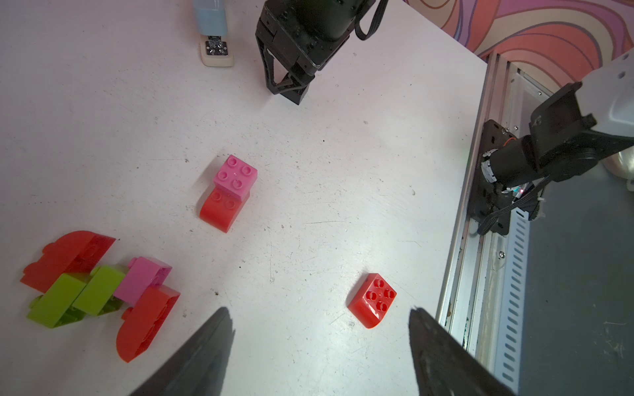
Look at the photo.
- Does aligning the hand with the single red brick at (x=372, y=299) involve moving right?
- yes
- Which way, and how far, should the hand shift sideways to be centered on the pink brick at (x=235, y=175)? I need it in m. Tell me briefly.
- 0.081 m left or so.
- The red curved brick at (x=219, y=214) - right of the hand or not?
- no
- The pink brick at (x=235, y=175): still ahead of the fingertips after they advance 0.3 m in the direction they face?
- no
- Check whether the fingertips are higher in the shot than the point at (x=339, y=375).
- Yes.
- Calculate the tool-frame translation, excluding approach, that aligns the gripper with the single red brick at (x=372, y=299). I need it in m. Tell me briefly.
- The gripper should go 0.060 m right and 0.117 m down.
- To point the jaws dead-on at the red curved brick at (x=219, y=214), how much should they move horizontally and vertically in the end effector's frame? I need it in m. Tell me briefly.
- You'd move 0.099 m left and 0.030 m down.
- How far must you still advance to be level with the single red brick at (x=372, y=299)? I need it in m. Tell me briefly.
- 0.105 m from the fingertips.
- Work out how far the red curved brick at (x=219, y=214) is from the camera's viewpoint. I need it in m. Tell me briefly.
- That's 0.226 m.
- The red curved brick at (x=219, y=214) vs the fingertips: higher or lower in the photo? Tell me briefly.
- The red curved brick at (x=219, y=214) is higher in the photo.
